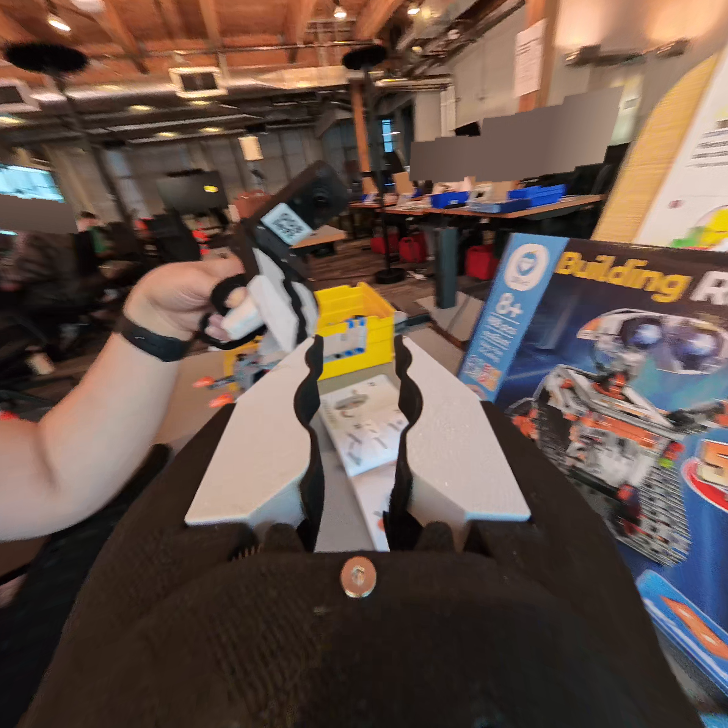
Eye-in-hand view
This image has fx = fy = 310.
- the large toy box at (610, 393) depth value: 22.4 cm
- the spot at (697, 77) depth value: 24.7 cm
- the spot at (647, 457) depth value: 20.2 cm
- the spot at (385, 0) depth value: 434.7 cm
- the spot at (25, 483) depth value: 28.6 cm
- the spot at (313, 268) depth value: 449.0 cm
